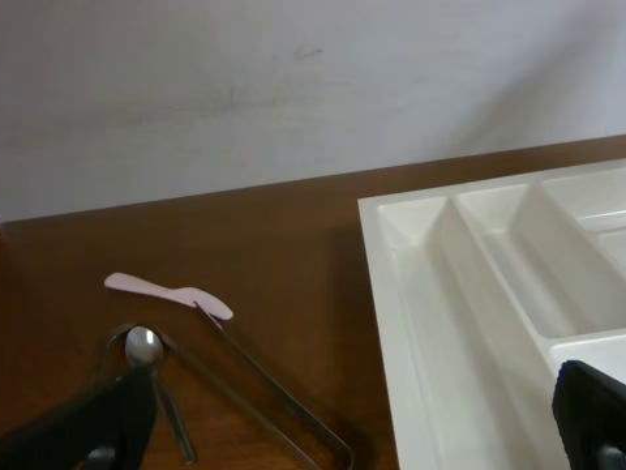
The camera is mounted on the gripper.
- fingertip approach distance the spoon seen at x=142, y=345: 20 centimeters.
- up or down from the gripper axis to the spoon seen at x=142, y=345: Down.
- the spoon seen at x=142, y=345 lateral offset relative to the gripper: Left by 17 centimeters.
